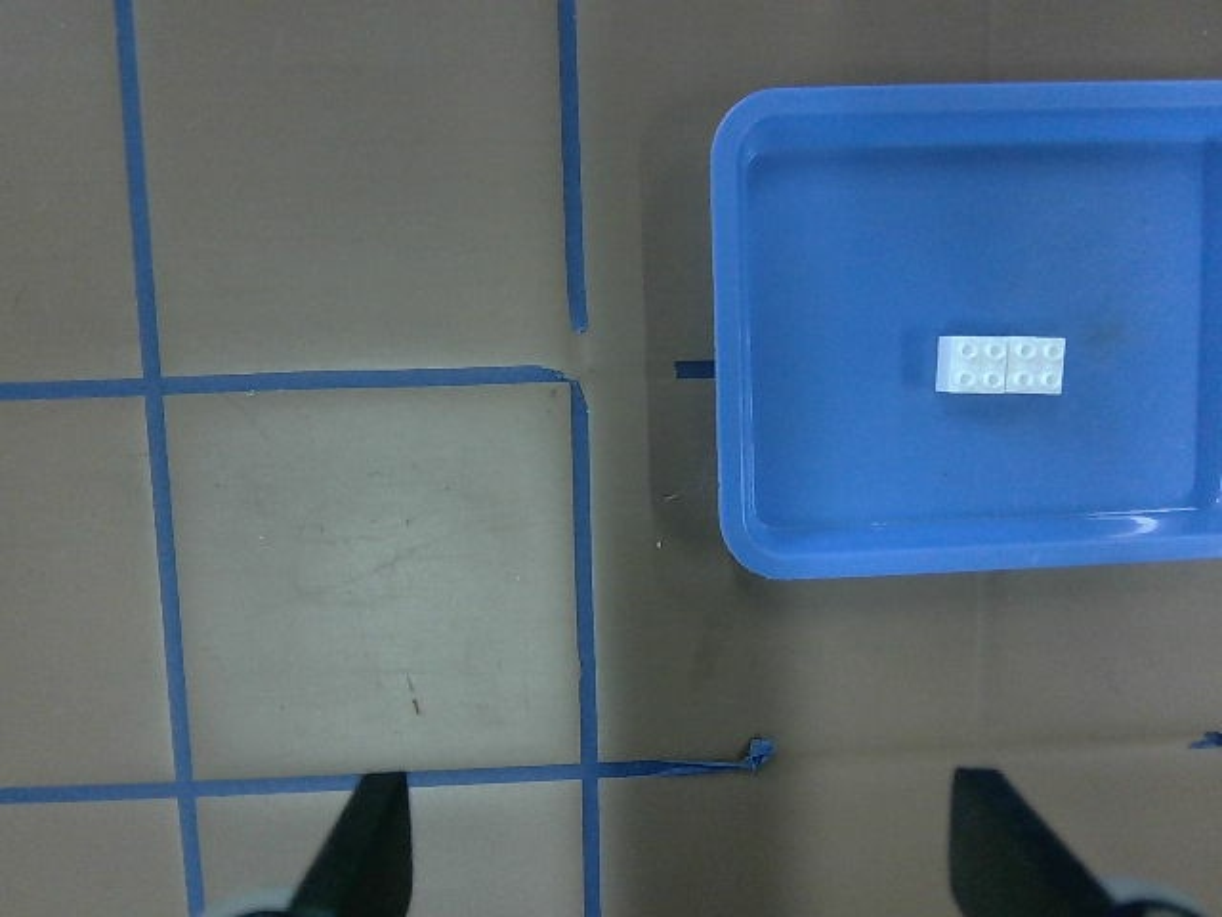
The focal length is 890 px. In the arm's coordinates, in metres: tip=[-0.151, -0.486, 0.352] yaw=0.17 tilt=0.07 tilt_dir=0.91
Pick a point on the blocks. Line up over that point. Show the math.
Blocks: pixel (1003, 363)
Spot straight below the gripper: (610, 520)
Error right in the picture ≈ 0.223 m
Error up in the picture ≈ 0.086 m
Picture right, in the arm's axes = (cos(yaw), sin(yaw)) = (cos(0.17), sin(0.17)) = (0.986, 0.169)
Picture up, in the arm's axes = (-sin(yaw), cos(yaw)) = (-0.169, 0.986)
Move = error right × picture right + error up × picture up = 0.223 × (0.986, 0.169) + 0.086 × (-0.169, 0.986) = (0.205, 0.122) m
New position = tip + move = (-0.151, -0.486) + (0.205, 0.122) = (0.054, -0.364) m
Length of the move = √(0.205² + 0.122²) = 0.239 m
Already lined up (within 0.02 m)? 0.239 ≥ 0.02, so no
